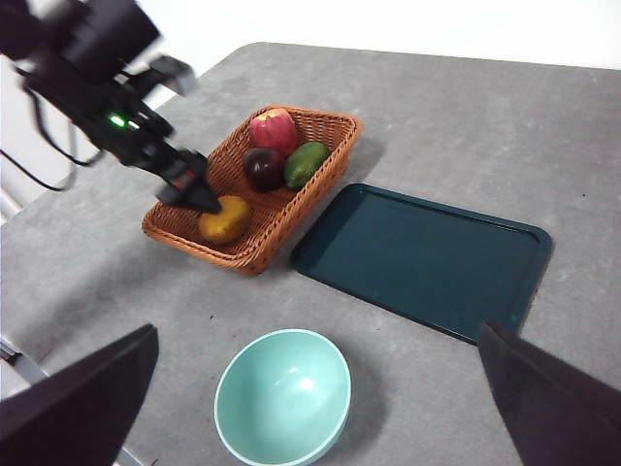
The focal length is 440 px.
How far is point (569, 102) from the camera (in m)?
0.638
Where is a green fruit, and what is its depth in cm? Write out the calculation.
Position in the image: (308, 163)
Edges: (285, 184), (321, 143)
Size in pixels = √((321 − 285)² + (184 − 143)²) = 55 px
True size ≈ 7.5 cm
Depth = focal length × true size ÷ size in pixels = 440 × 7.5 ÷ 55 = 60.0 cm
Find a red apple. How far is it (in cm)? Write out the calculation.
Position in the image: (274, 129)
Edges: (254, 146), (295, 124)
Size in pixels = √((295 − 254)² + (146 − 124)²) = 47 px
True size ≈ 6.9 cm
Depth = focal length × true size ÷ size in pixels = 440 × 6.9 ÷ 47 = 64.6 cm
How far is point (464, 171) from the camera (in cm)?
59.0
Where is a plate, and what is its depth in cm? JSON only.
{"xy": [422, 256], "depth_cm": 50.4}
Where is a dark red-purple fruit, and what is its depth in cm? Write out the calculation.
Position in the image: (263, 168)
Edges: (263, 148), (263, 191)
Size in pixels = 191 − 148 = 43 px
True size ≈ 6.1 cm
Depth = focal length × true size ÷ size in pixels = 440 × 6.1 ÷ 43 = 62.4 cm
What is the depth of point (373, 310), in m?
0.475
